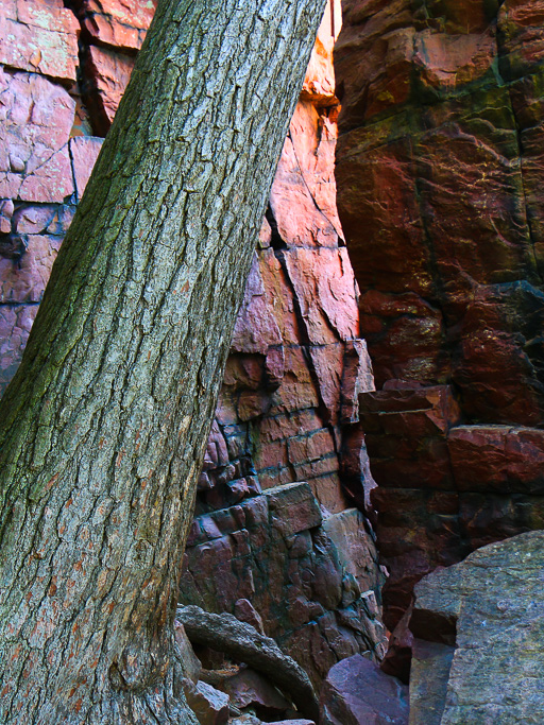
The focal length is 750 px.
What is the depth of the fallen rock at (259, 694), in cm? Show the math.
Opposite edges: (227, 678), (284, 716)
True span ≈ 37.5 cm
Apparent span = √((284 - 227)² + (716 - 678)²) = 69 px
Depth = focal length × true span / apparent span = 750 × 37.5 / 69 = 407.6 cm
